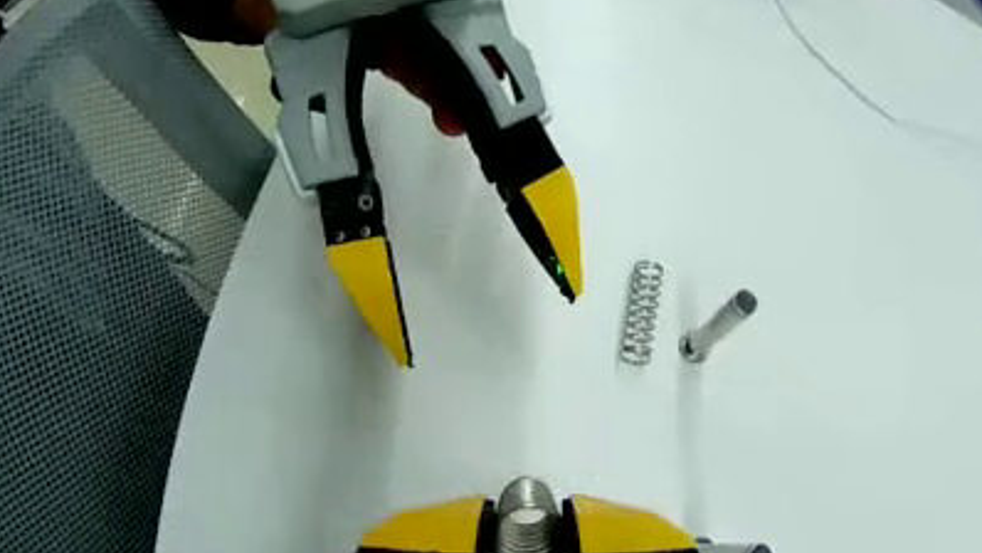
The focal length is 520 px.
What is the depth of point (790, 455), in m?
0.23
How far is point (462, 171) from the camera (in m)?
0.29
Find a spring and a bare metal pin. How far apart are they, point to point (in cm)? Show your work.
Spring: at (637, 334), depth ≈ 24.6 cm
Bare metal pin: at (699, 341), depth ≈ 23.5 cm
Difference across the image ≈ 2.8 cm
Depth difference = 24.6 - 23.5 = 1.1 cm
Straight-line distance = √(difference across the image² + depth difference²) = √(2.8² + 1.1²) = 3.0 cm
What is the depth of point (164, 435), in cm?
23.6
